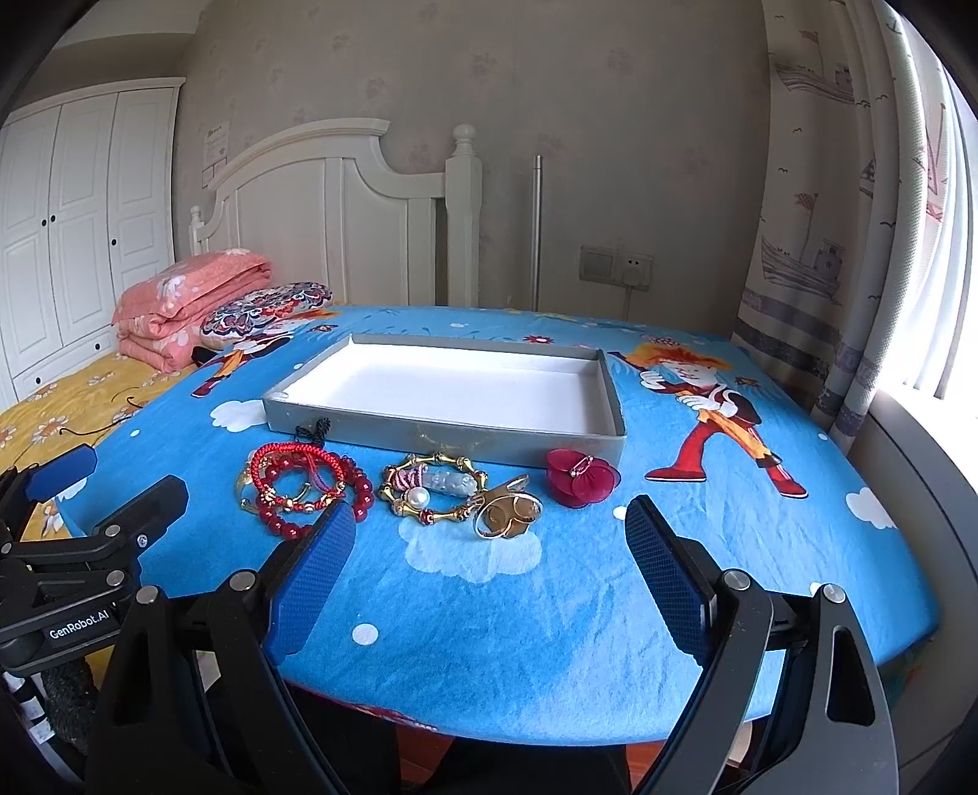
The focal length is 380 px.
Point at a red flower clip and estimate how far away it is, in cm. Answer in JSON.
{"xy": [578, 477], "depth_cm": 22.7}
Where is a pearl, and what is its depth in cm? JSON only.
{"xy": [415, 496], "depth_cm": 22.5}
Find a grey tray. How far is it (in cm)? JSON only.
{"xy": [453, 433], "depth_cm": 26.1}
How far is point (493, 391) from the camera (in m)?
0.36
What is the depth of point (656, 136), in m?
0.66
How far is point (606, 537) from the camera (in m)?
0.21
